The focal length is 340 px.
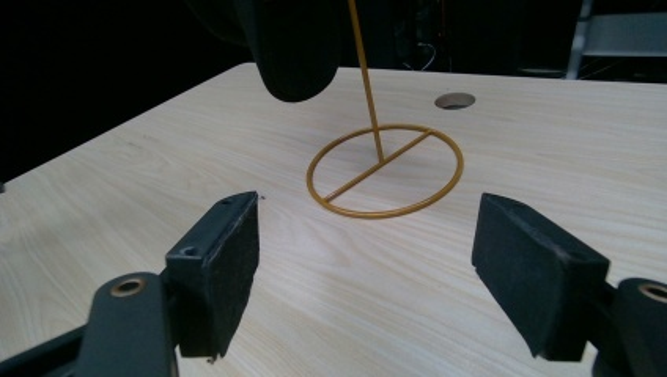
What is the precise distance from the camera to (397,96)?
1.579ft

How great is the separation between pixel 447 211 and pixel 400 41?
1.329 metres

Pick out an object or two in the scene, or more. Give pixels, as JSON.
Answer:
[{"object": "ring", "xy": [386, 170]}]

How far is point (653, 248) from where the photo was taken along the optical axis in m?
0.220

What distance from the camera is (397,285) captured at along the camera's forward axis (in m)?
0.241

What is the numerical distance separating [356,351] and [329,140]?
0.267 metres

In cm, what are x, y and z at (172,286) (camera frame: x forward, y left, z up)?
(6.6, 3.1, -1.9)

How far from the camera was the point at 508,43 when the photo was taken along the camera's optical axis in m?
1.224

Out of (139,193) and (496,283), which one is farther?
(139,193)

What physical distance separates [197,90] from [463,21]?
110.7cm

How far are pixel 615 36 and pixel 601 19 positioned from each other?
87mm

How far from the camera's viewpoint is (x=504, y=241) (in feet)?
0.285

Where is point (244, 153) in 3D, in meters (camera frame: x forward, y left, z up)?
(0.448, 0.115, 0.046)

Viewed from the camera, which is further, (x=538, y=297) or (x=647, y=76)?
(x=647, y=76)

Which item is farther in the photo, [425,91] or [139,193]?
[425,91]

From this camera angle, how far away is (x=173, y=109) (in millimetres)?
656

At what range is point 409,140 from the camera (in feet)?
1.257

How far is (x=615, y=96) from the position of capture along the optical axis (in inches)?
14.35
